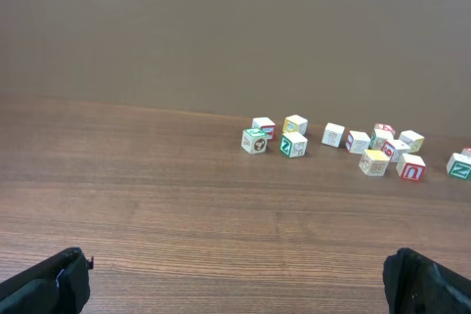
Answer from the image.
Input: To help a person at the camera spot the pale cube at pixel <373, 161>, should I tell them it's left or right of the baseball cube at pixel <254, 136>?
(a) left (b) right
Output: b
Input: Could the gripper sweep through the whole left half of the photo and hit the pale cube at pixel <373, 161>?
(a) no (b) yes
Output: a
